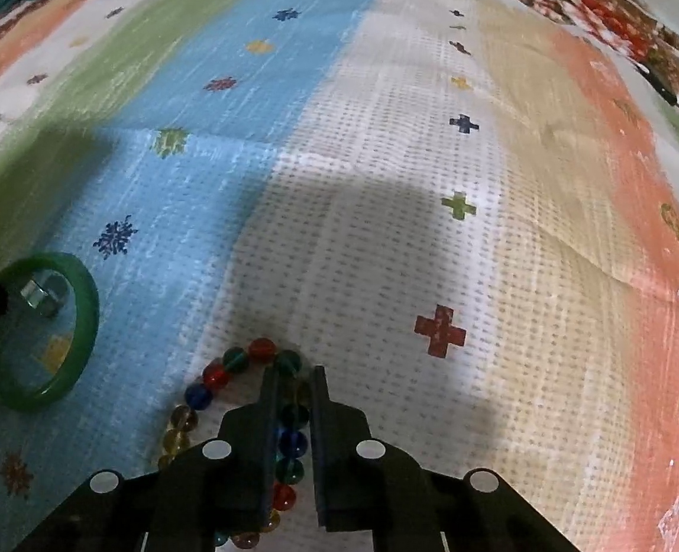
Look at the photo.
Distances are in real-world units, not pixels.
**Question:** how far the point at (546,378) from the point at (181,429)
**Answer:** Roughly 138 mm.

**Question:** What depth would a depth sensor at the camera report for the point at (546,378)?
**Answer:** Roughly 124 mm.

**Question:** Guess how far the point at (181,429) is from the lens.
**Answer:** Roughly 106 mm.

**Question:** What's the camera depth reading for the point at (460,333)?
**Answer:** Roughly 129 mm.

**Question:** Estimate the camera's range to the point at (423,113).
**Answer:** Roughly 183 mm.

**Question:** Depth-wise, the point at (434,100) or the point at (252,158): which comes first?
**Answer:** The point at (252,158).

**Question:** Looking at this photo, what's the depth of the point at (213,189)?
**Answer:** Roughly 150 mm.

**Question:** From the point at (252,158), how far is the point at (213,189)?
**Answer:** Roughly 24 mm.

